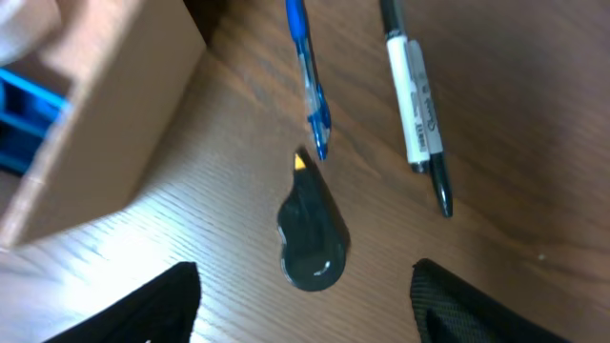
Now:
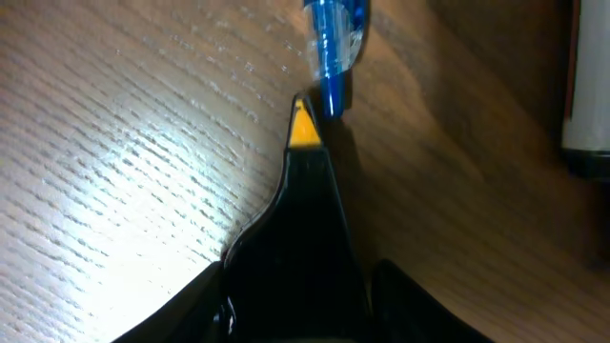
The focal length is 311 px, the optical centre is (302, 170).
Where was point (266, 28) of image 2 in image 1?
[293, 130]
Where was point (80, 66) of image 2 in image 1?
[223, 150]
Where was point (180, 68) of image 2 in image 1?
[262, 147]
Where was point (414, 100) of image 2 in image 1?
[351, 150]
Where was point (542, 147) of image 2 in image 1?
[404, 163]
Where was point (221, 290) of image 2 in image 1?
on the gripper
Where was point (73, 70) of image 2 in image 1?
[221, 151]
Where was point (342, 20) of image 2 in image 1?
[321, 125]
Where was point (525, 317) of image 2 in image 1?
[414, 237]
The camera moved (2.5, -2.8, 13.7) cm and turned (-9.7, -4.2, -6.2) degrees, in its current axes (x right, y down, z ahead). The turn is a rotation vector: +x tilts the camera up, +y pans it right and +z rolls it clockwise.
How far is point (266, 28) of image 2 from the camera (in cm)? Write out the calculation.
Same point in image 1: (293, 130)
Lens distortion: small
With the camera's turn undone = (293, 130) rotated by (9.7, 4.2, 6.2) degrees = (323, 75)
Parallax in x = 323 - 266 = 57 px
Pixels from centre = 323 - 302 = 21 px
Depth = (focal length * move right - pixels from centre * move ahead) / parallax = (311 * 2.5 - 21 * 13.7) / 57 = (777.5 - 287.7) / 57 = 489.8 / 57 = 8.6 cm
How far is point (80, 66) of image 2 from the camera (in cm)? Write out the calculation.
Same point in image 1: (223, 150)
Lens distortion: small
With the camera's turn undone = (223, 150) rotated by (9.7, 4.2, 6.2) degrees = (251, 89)
Parallax in x = 251 - 80 = 171 px
Pixels from centre = 251 - 302 = -51 px
Depth = (focal length * move right - pixels from centre * move ahead) / parallax = (311 * 2.5 - (-51) * 13.7) / 171 = (777.5 - (-698.7)) / 171 = 1476.2 / 171 = 8.6 cm
